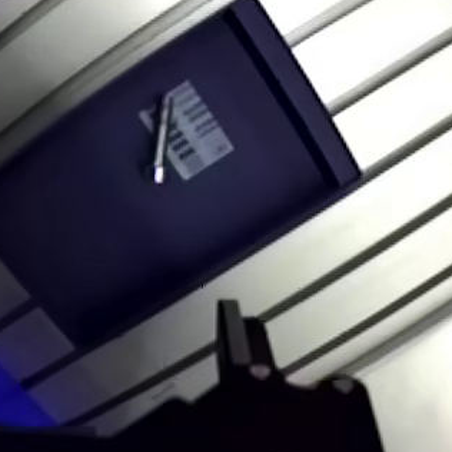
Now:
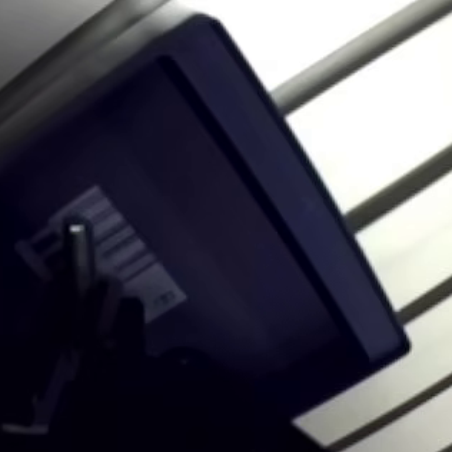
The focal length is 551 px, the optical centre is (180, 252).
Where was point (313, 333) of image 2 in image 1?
[308, 178]
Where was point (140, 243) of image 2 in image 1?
[209, 114]
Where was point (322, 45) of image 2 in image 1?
[306, 13]
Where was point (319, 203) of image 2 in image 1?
[305, 85]
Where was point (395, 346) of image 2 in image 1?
[354, 176]
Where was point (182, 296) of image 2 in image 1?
[231, 148]
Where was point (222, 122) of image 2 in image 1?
[256, 42]
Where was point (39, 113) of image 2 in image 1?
[158, 43]
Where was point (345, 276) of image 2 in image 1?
[321, 127]
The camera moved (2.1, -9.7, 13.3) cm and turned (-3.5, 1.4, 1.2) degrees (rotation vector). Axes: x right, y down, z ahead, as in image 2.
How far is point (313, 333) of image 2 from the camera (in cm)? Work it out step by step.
Same point in image 1: (308, 178)
Lens distortion: too large to triangulate
Estimated depth ≈ 19.4 cm
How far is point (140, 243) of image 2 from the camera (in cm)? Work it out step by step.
Same point in image 1: (209, 114)
Lens distortion: small
With the camera's turn undone = (209, 114) rotated by (3.5, -1.4, -1.2) degrees = (193, 77)
Disparity in y = 77 - 243 = -166 px
Pixels from centre = 77 - 252 = -175 px
Depth = (focal length × move down - pixels from centre × move ahead) / disparity = (551 × (-9.7) - (-175) × 13.3) / (-166) = (-5344.7 - (-2327.5)) / (-166) = -3017.2 / (-166) = 18.2 cm
